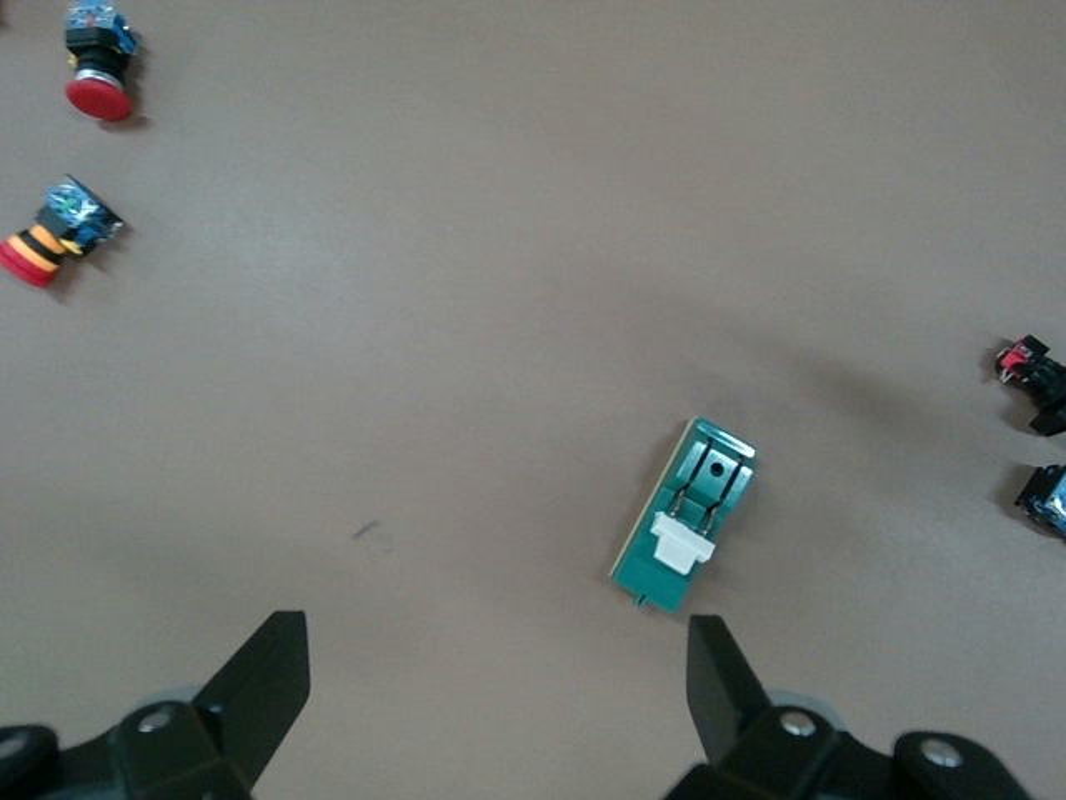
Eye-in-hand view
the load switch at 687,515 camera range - 403mm
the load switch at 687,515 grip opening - 49mm
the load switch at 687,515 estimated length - 123mm
